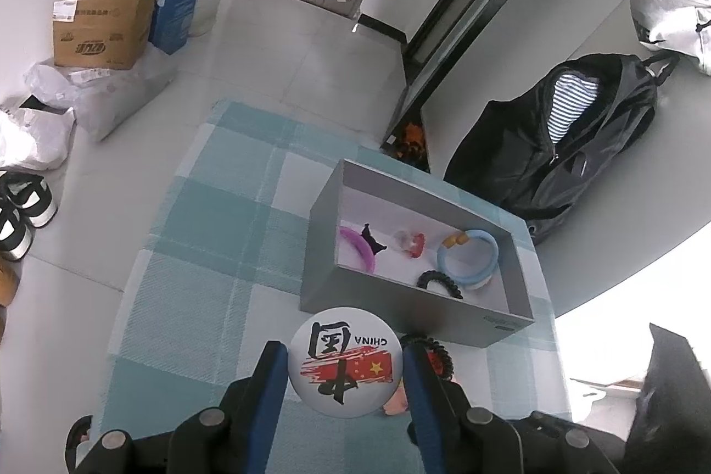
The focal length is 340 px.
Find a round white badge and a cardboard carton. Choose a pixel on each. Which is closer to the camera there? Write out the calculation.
Round white badge: pixel (345, 355), depth ≈ 11.8 cm
Cardboard carton: pixel (113, 23), depth ≈ 51.5 cm
Depths: 11.8 < 51.5
Closer to the camera: round white badge
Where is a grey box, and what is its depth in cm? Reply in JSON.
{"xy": [360, 194], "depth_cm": 26.9}
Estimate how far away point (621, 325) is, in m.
0.416
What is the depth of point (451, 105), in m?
1.048
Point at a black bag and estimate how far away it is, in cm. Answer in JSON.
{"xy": [507, 162], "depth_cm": 48.1}
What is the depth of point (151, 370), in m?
0.170
